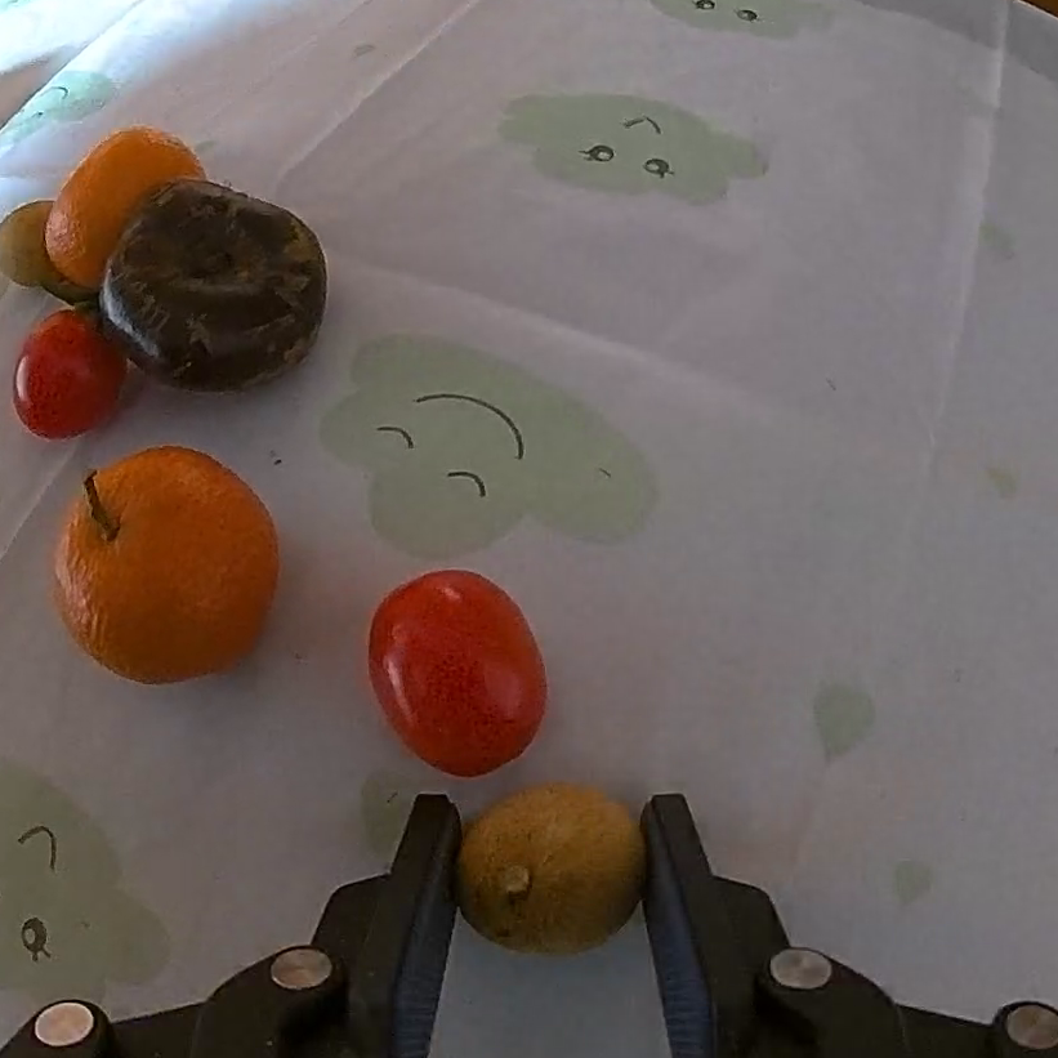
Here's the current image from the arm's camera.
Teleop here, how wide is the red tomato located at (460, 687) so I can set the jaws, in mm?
approximately 25 mm
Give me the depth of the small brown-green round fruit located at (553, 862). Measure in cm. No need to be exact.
approximately 11 cm
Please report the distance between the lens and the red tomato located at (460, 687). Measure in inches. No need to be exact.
approximately 4 in
